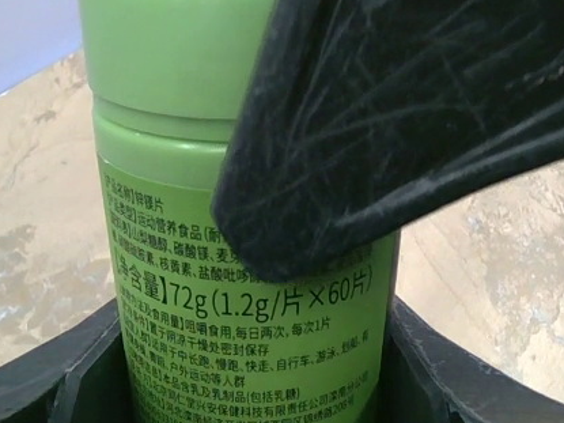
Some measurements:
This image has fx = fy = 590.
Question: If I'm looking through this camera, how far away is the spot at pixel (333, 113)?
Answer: 6.3 centimeters

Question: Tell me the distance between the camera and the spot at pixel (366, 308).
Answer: 9.2 centimeters

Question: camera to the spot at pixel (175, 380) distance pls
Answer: 9.3 centimeters

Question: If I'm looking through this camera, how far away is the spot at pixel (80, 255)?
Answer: 51.3 centimeters

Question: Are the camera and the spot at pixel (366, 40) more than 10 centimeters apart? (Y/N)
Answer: N

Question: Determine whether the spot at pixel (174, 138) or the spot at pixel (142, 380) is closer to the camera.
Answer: The spot at pixel (174, 138)

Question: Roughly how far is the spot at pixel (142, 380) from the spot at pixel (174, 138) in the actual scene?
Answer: 4.5 centimeters

